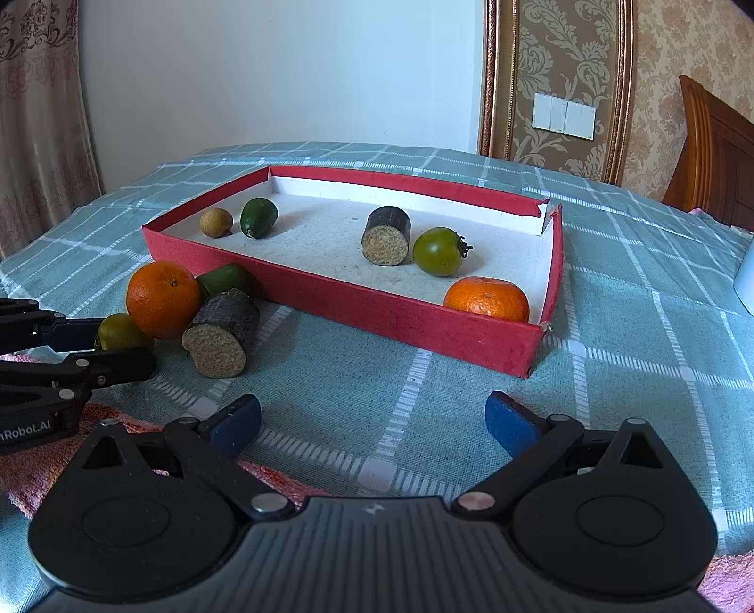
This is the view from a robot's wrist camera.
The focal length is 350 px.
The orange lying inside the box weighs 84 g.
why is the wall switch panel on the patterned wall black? It isn't black, the switch panel is white.
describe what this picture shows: A wrist camera view of a cloth-covered table with a shallow box of small produce, more produce beside it, and another gripper reaching in from the left.
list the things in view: A shallow box, oranges, green fruits, dark-skinned cut pieces, a checked cloth, a fuzzy pink cloth, robot grippers, wall switches, a curtain and a wooden chair back.
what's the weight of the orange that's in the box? It weighs 84 g.
Confirm or deny: the object seen at (439, 251) is wider than 0.06 m. Write 1 for yes and 0 for no. 0
